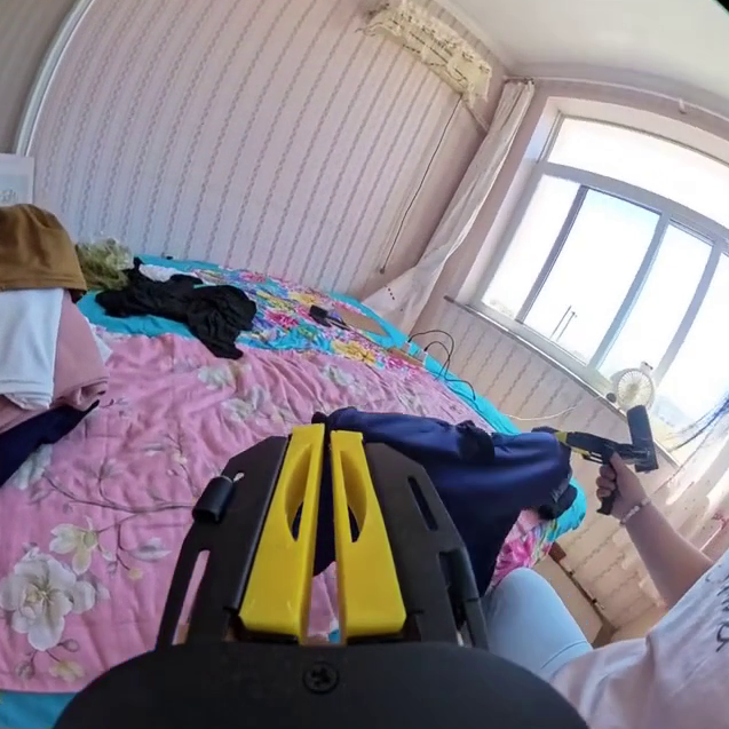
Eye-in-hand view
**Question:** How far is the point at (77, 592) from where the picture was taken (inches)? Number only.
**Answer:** 7.0

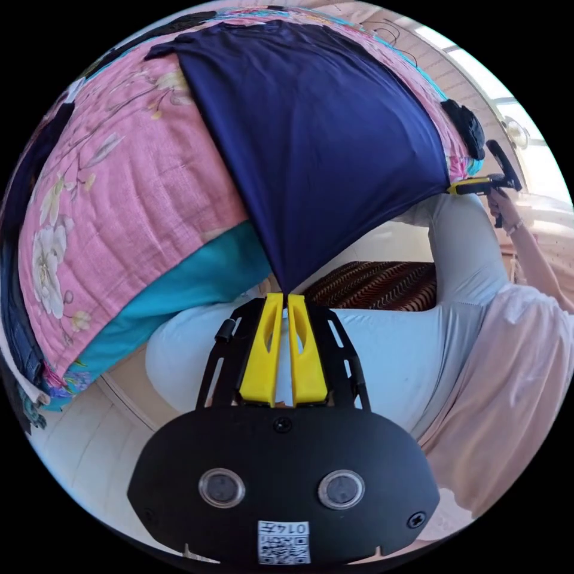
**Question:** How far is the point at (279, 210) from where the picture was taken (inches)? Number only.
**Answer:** 5.0

